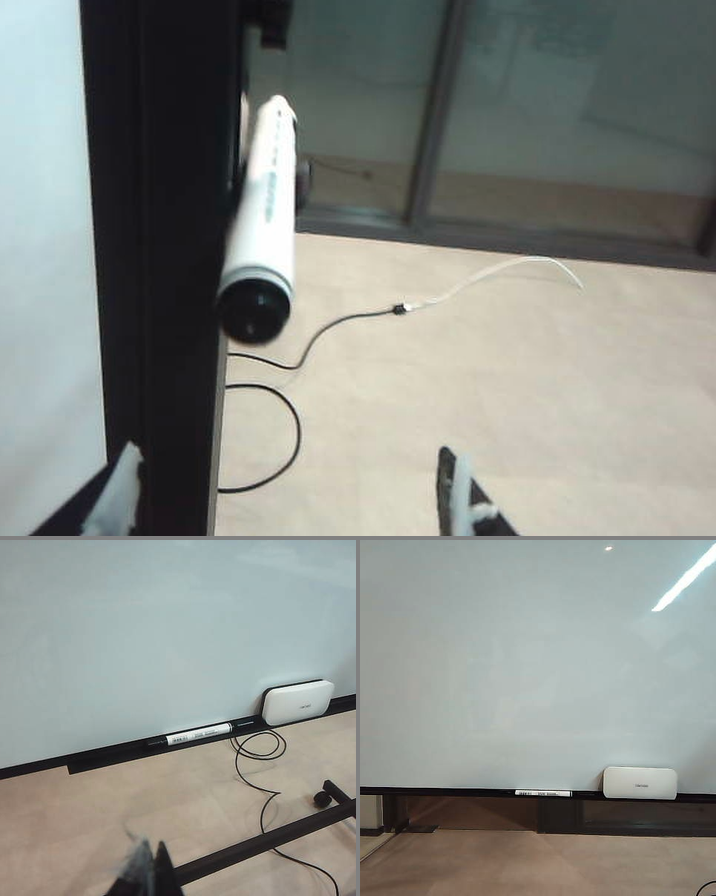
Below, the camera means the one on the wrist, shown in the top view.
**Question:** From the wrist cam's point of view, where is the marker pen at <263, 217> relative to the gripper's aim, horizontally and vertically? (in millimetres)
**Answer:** left by 11, then up by 16

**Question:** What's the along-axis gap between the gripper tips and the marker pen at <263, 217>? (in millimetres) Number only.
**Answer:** 53

